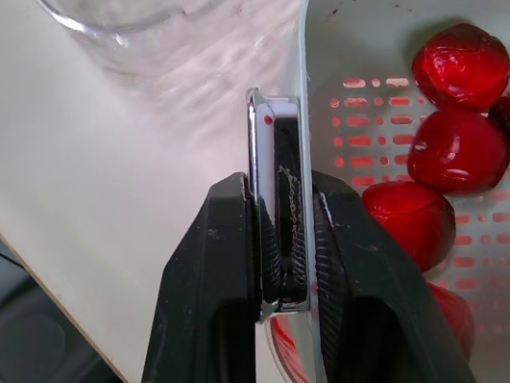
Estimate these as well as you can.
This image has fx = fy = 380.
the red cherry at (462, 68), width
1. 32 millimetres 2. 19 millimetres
1
